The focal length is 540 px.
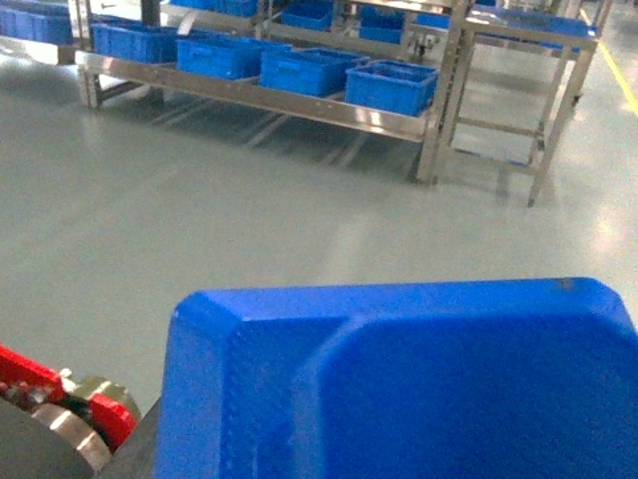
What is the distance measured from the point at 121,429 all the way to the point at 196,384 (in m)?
0.387

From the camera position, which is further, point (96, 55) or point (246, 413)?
point (96, 55)

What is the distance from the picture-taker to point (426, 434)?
62 mm

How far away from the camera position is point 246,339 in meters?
0.077

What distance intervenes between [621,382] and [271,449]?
1.68 inches

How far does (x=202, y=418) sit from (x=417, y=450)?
0.030 metres

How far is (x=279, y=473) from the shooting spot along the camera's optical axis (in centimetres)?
6.3

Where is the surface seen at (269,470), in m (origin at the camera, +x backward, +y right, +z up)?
(-0.064, -0.006, -0.028)

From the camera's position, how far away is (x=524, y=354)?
0.066 m

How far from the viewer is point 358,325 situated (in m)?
0.063

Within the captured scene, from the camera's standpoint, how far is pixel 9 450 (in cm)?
37.4

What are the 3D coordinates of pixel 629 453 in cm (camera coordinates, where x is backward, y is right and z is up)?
(-6.2, 3.5, -2.4)

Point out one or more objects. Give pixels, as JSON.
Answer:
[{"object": "bottom shelf", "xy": [259, 98]}]

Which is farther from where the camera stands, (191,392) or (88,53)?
(88,53)

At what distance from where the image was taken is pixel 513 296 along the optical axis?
0.071 m

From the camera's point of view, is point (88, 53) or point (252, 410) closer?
point (252, 410)

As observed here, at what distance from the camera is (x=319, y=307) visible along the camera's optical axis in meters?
0.080

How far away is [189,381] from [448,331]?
0.131 ft
